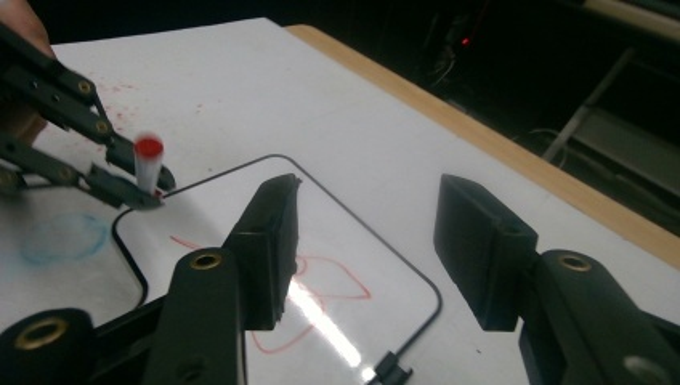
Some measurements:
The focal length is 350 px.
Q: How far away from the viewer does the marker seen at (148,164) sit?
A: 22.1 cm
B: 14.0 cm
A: B
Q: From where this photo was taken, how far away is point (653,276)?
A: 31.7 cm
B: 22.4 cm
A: A
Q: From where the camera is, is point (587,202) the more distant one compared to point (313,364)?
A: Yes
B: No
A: A
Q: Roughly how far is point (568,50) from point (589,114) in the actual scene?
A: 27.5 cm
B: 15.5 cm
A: A
